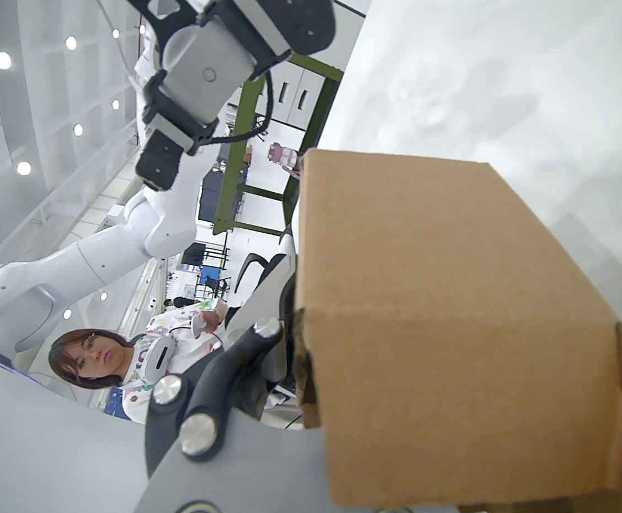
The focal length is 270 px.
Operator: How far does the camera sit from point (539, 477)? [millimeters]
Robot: 50 mm from the camera.
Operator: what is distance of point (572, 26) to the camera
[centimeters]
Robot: The camera is 13.0 cm from point (572, 26).
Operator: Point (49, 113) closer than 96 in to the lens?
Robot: no
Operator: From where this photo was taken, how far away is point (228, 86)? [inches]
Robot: Depth: 6.9 in.
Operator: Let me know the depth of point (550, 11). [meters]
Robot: About 0.142 m.
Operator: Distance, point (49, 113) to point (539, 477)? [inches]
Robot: 262.0 in
